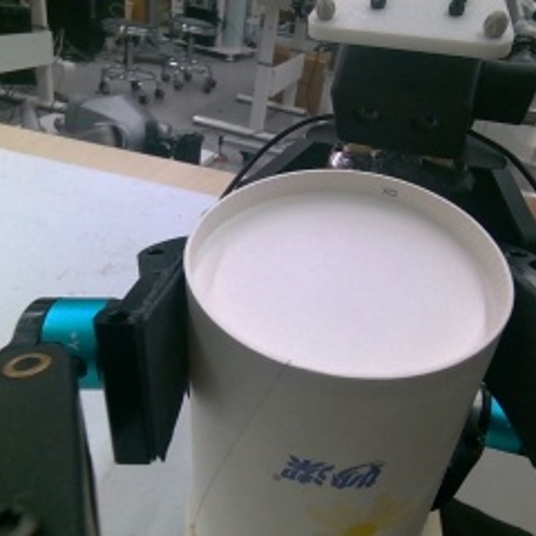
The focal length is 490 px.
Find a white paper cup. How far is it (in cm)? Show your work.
Pixel: (349, 280)
Opposite edges: (193, 352), (490, 352)
Apparent span = 490 − 193 = 297 px
Physical span ≈ 4.7 cm
Depth = focal length × physical span ÷ apparent span = 490 × 4.7 ÷ 297 = 7.8 cm
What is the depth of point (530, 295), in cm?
8.4
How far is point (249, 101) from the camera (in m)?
3.35
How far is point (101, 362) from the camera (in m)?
0.07
